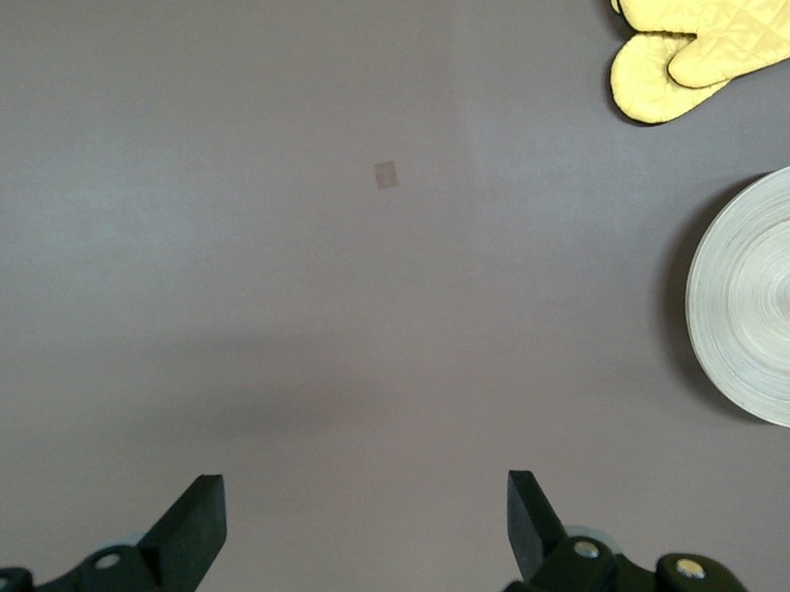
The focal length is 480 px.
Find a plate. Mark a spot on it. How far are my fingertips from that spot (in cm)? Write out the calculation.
Where the fingertips would meet: pixel (368, 482), depth ≈ 16.4 cm
Plate: pixel (738, 276), depth ≈ 52.9 cm
Forward = object depth - fingertip depth = 52.9 - 16.4 = 36.5 cm
Right of the fingertips ≈ 39.0 cm
Down from the fingertips ≈ -9.0 cm
Total distance = sqrt(forward^2 + right^2 + down^2) = sqrt(36.5^2 + 39.0^2 + (-9.0)^2) = 54.2 cm
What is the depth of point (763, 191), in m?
0.508
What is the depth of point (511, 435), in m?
0.584
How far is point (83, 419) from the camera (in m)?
0.600
